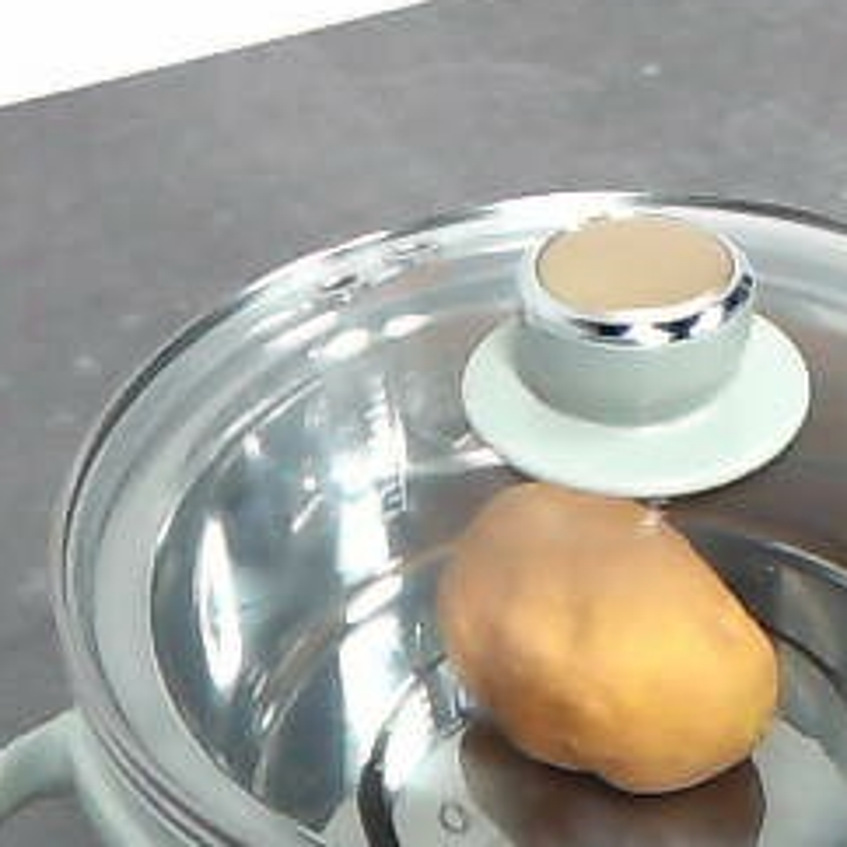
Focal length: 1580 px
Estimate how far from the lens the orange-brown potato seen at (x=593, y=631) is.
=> approximately 0.372 m
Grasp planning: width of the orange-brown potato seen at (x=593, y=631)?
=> approximately 0.088 m
